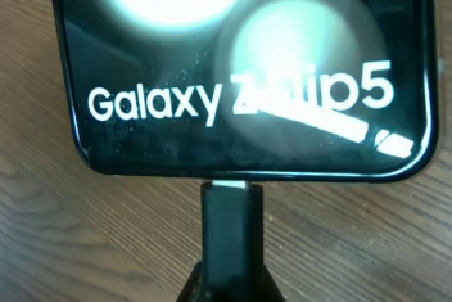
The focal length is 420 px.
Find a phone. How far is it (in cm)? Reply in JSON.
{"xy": [247, 10], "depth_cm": 6.7}
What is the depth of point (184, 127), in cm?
7.3
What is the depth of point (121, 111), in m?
0.077
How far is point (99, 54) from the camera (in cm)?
7.7
